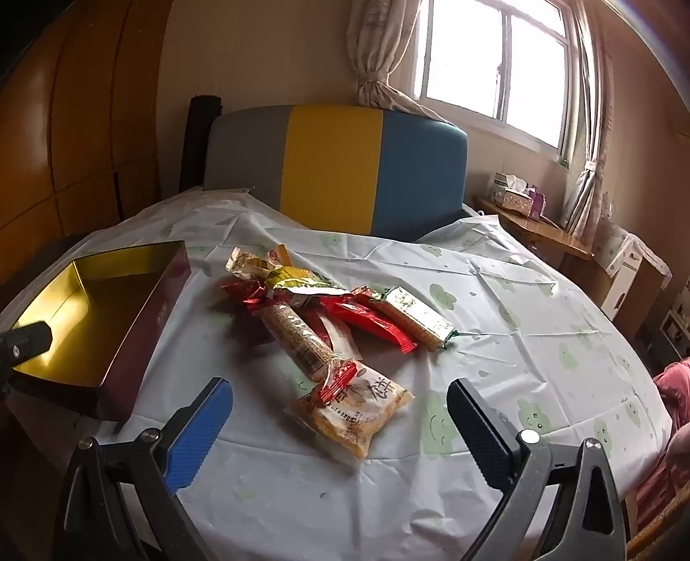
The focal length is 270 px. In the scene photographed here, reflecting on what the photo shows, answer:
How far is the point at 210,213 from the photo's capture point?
0.56 m

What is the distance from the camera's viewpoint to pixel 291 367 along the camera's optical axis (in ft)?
0.82

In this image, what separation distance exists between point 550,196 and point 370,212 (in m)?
1.22

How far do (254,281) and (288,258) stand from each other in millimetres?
80

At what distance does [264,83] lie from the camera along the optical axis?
946mm

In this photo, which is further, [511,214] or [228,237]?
[511,214]

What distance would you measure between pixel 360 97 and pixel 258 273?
40.22 inches

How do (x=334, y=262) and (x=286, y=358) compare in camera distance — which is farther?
(x=334, y=262)

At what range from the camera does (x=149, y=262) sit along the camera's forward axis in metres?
0.35

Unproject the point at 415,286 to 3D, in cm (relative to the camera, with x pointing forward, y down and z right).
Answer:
(40.3, -2.3, 11.9)

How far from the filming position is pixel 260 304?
0.26m

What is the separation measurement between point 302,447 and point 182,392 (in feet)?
0.40

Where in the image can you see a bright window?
[492, 74]

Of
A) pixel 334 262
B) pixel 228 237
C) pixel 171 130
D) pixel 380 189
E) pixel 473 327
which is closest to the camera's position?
pixel 473 327

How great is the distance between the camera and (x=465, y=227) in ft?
2.80

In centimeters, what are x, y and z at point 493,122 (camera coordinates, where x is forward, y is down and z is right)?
(101.4, -97.0, 83.2)

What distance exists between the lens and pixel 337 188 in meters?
0.97

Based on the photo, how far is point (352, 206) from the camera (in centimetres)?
99.4

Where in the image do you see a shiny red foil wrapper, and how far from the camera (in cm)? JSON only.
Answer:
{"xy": [370, 323], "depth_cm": 28.1}
